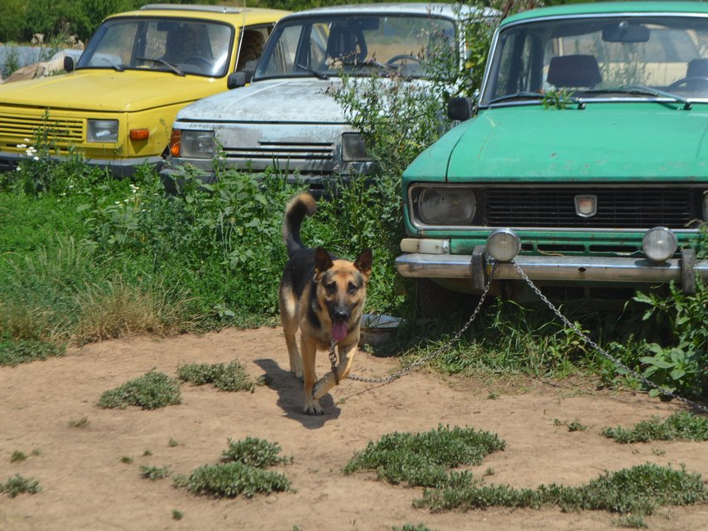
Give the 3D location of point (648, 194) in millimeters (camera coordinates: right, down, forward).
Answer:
(1577, -380, 10684)

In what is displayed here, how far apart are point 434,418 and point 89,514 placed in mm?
3134

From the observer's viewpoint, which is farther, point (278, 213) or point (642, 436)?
point (278, 213)

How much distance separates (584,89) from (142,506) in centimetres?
591

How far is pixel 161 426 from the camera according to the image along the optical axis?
10251mm

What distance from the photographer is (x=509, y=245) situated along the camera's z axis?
10889mm

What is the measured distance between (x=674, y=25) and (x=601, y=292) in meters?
2.32

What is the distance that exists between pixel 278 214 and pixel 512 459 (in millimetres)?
6620

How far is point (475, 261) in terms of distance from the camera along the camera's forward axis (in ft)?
36.1

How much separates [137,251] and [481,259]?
527 cm

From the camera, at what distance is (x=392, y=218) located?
13.9m

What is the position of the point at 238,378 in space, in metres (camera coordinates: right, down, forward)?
(-0.68, 0.67, 11.76)

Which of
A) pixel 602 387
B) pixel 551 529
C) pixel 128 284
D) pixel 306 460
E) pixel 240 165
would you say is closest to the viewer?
pixel 551 529

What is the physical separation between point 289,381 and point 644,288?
2.40 metres

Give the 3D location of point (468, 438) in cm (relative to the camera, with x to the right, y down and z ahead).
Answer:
(55, 83, 951)

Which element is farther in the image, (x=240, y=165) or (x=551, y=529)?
(x=240, y=165)

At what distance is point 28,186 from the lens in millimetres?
19805

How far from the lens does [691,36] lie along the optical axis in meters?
13.0

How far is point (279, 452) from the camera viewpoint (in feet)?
31.0

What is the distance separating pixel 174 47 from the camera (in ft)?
71.4

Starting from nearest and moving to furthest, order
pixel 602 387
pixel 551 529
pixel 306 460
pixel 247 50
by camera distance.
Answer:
pixel 551 529, pixel 306 460, pixel 602 387, pixel 247 50

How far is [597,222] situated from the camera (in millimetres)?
10963
